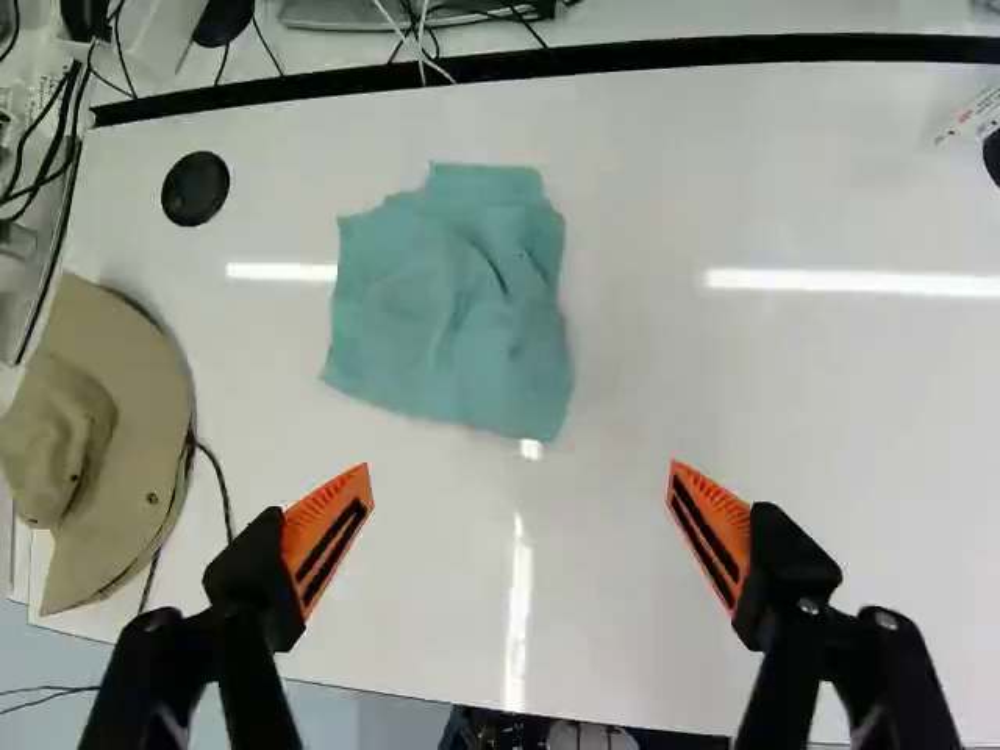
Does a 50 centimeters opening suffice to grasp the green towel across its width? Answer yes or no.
Yes.

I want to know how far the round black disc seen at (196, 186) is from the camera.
Approx. 40.7 centimeters.

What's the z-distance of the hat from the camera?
Approx. 35.7 centimeters.

